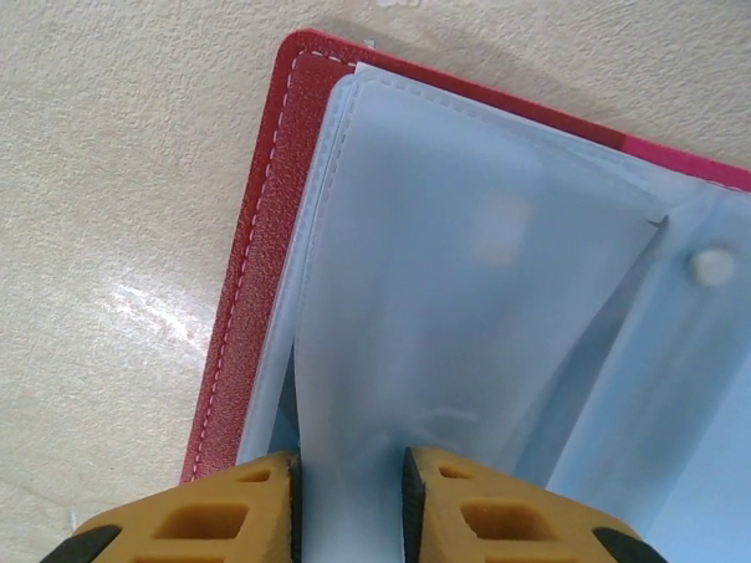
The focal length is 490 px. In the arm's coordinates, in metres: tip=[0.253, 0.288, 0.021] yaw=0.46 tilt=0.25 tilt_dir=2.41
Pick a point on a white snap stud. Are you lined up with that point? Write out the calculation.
White snap stud: at (713, 264)
Going straight down, the gripper lands at: (357, 461)
Gap right in the picture ~ 0.063 m
Gap up in the picture ~ 0.040 m
Picture right, in the arm's axes = (cos(yaw), sin(yaw)) = (cos(0.46), sin(0.46)) = (0.896, 0.444)
Picture up, in the arm's axes = (-sin(yaw), cos(yaw)) = (-0.444, 0.896)
Move = gap right * picture right + gap up * picture up = 0.063 * (0.896, 0.444) + 0.040 * (-0.444, 0.896) = (0.039, 0.064) m
New position = tip + move = (0.253, 0.288) + (0.039, 0.064) = (0.292, 0.352) m
Length of the move = sqrt(0.039**2 + 0.064**2) = 0.075 m
Lined up (within 0.02 m)? 0.075 >= 0.02, so no
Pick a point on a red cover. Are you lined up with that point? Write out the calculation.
Red cover: at (250, 249)
Going straight down, the gripper lands at: (357, 461)
Gap right in the picture ~ -0.021 m
Gap up in the picture ~ 0.042 m
Picture right, in the arm's axes = (cos(yaw), sin(yaw)) = (cos(0.46), sin(0.46)) = (0.896, 0.444)
Picture up, in the arm's axes = (-sin(yaw), cos(yaw)) = (-0.444, 0.896)
Move = gap right * picture right + gap up * picture up = -0.021 * (0.896, 0.444) + 0.042 * (-0.444, 0.896) = (-0.037, 0.028) m
New position = tip + move = (0.253, 0.288) + (-0.037, 0.028) = (0.216, 0.316) m
Length of the move = sqrt((-0.037)**2 + 0.028**2) = 0.046 m
Lined up (within 0.02 m)? 0.046 >= 0.02, so no
